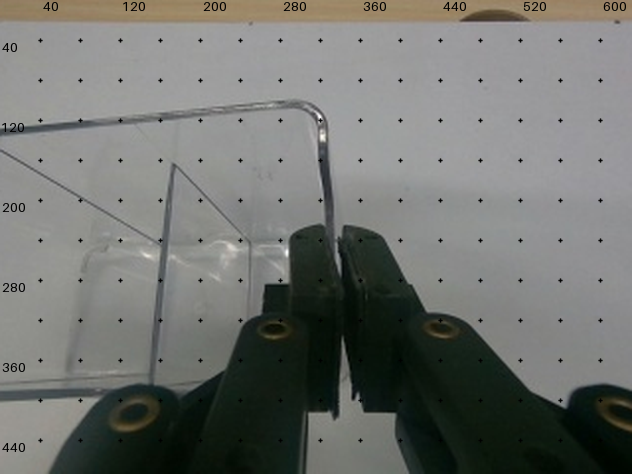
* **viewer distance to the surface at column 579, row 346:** 7 in
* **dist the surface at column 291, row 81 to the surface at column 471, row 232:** 5 in
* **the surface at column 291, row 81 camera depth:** 10 in
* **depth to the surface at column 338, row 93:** 9 in
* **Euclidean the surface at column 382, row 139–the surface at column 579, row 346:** 5 in
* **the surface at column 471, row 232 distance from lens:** 7 in
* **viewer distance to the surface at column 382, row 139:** 9 in
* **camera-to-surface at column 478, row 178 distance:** 8 in
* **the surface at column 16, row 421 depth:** 7 in
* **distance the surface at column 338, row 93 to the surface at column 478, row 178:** 3 in
